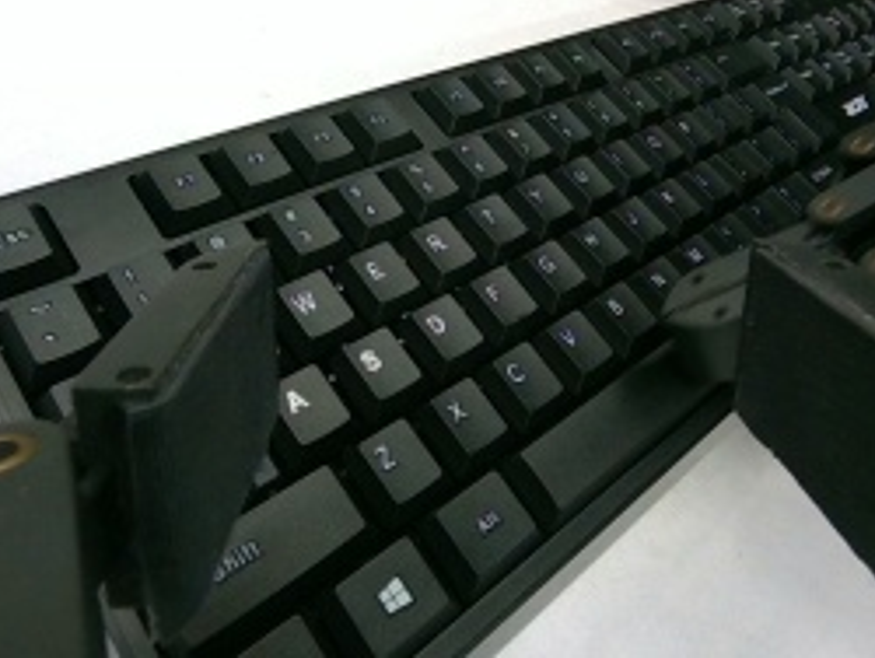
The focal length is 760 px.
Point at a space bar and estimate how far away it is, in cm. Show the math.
Pixel: (575, 460)
Edges: (585, 406), (630, 463)
Size in the image = √((630 − 585)² + (463 − 406)²) = 73 px
Actual size ≈ 1.6 cm
Depth = focal length × actual size ÷ size in the image = 760 × 1.6 ÷ 73 = 16.7 cm
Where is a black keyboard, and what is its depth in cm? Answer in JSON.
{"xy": [488, 204], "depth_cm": 20.1}
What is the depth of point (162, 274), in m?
0.157
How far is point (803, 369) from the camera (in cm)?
7.7
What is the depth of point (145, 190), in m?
0.172
